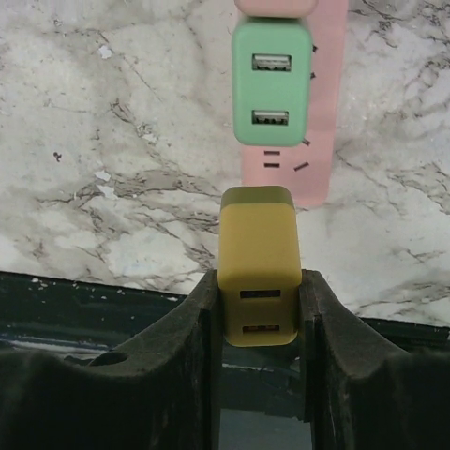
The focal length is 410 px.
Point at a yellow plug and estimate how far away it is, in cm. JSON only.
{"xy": [260, 276], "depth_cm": 12.3}
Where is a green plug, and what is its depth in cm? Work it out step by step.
Pixel: (271, 41)
Edges: (232, 82), (309, 82)
Size in the image = 309 - 232 = 77 px
Real size ≈ 2.5 cm
Depth = focal length · real size / size in the image = 410 · 2.5 / 77 = 13.3 cm
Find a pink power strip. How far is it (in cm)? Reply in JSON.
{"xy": [293, 168], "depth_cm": 19.9}
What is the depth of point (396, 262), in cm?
26.8
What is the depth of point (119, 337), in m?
0.302
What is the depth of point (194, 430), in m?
0.076
